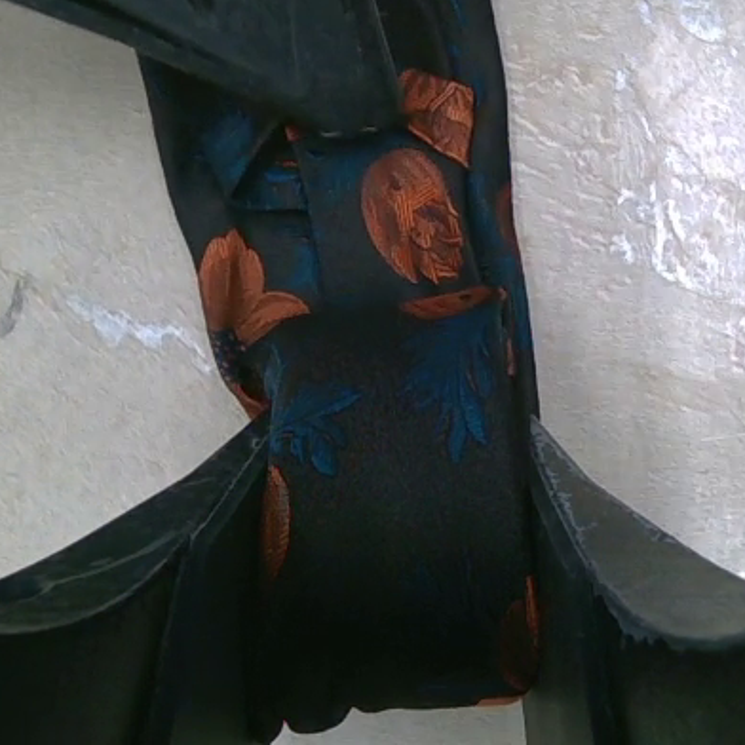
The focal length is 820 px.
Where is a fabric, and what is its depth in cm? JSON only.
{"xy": [348, 227], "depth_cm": 14.9}
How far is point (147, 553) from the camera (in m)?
0.082
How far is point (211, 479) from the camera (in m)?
0.107
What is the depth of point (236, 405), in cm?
15.6
